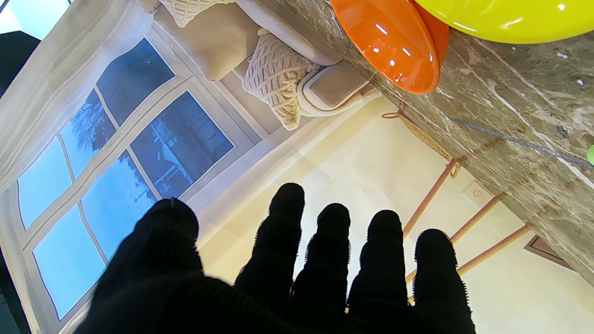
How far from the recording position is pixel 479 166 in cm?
40.6

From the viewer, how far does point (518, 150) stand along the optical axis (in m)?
0.282

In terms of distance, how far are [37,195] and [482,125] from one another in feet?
3.476

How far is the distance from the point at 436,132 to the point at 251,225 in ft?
1.272

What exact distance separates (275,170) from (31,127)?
829mm

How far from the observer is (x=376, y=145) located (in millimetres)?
511

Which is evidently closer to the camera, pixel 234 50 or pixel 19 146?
pixel 234 50

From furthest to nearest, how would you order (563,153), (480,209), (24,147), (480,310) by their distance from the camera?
(24,147) → (480,209) → (480,310) → (563,153)

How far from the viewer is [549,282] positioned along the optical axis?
401 mm

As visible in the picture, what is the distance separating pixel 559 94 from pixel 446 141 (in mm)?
263

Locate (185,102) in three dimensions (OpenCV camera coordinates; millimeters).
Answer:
(-284, -169, 626)

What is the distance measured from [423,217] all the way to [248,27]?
0.633m

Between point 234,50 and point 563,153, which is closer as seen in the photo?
point 563,153

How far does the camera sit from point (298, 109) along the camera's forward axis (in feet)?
1.845

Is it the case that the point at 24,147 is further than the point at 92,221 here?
Yes

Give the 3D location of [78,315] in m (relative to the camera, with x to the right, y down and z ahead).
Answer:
(-0.512, 0.332, 0.574)

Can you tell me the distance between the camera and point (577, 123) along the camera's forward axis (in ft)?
0.622

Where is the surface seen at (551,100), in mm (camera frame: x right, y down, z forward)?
(196, -55, 195)

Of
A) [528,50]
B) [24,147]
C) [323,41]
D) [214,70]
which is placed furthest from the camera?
[24,147]

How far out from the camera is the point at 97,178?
2.132 feet

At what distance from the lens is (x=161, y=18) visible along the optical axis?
717mm

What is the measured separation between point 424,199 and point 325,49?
38.7cm

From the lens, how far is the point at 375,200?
1.582ft
